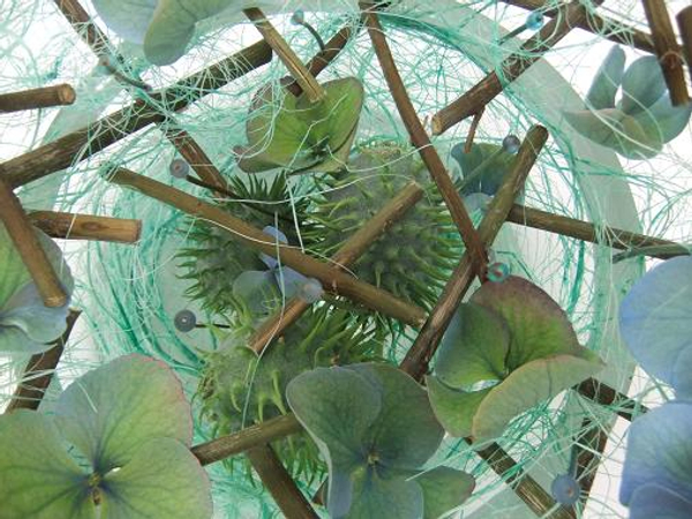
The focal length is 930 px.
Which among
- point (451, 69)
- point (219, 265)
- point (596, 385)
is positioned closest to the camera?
point (596, 385)

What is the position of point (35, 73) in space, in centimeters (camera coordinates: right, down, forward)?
(-7, -4, 22)

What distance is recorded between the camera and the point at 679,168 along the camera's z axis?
25 cm

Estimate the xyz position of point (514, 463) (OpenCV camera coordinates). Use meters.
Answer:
(0.04, 0.04, 0.20)

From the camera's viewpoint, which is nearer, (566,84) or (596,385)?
(596,385)

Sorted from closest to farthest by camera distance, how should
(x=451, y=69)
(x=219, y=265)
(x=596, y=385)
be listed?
(x=596, y=385), (x=219, y=265), (x=451, y=69)

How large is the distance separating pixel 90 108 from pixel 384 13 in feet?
0.27

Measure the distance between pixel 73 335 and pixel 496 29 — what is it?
179mm

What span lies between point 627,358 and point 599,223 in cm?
5

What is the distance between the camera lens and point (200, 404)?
26 cm

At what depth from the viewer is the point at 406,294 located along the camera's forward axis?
22 centimetres

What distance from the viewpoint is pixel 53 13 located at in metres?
0.23

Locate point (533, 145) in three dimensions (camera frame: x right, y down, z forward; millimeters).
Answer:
(41, -25, 204)

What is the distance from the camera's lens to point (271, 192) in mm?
246

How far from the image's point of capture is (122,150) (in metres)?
0.21

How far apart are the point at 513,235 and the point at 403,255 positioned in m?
0.13

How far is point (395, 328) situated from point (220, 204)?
0.06 m

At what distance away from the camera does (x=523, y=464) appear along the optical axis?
0.20m

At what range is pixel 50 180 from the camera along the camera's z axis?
9.2 inches

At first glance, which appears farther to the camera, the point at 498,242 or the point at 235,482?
the point at 498,242

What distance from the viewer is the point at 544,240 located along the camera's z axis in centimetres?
33

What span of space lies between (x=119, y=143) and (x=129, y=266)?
0.21ft

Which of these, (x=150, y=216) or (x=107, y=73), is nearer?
(x=107, y=73)
